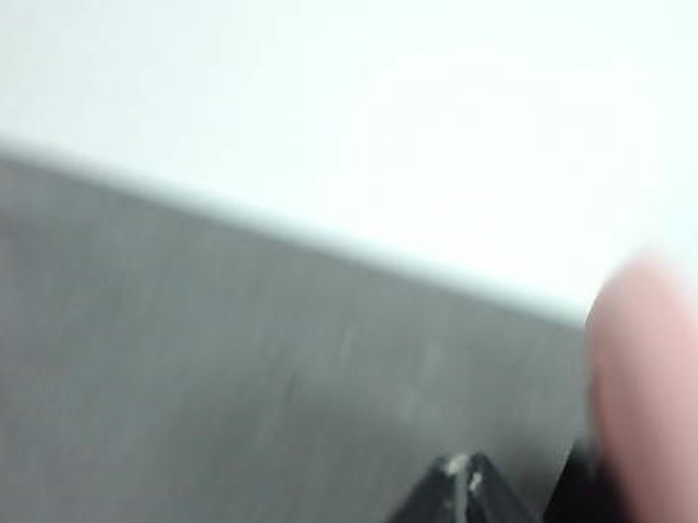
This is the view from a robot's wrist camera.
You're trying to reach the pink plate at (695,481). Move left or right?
Relative to the gripper, the pink plate at (695,481) is on the right.
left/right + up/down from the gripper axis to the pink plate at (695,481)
Aligning the claw with the pink plate at (695,481) in the gripper's frame takes 0.070 meters right and 0.063 meters down.
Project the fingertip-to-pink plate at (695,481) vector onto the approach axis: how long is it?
The axial distance from the jaws to the pink plate at (695,481) is 0.092 meters.
